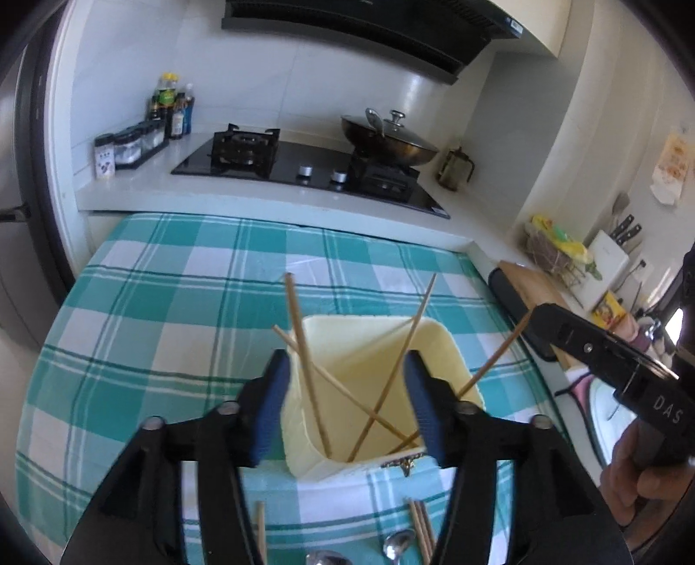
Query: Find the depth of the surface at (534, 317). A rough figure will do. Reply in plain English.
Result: Maybe 13cm.
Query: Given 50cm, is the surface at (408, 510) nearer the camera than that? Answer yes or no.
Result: Yes
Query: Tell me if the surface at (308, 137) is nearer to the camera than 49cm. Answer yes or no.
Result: No
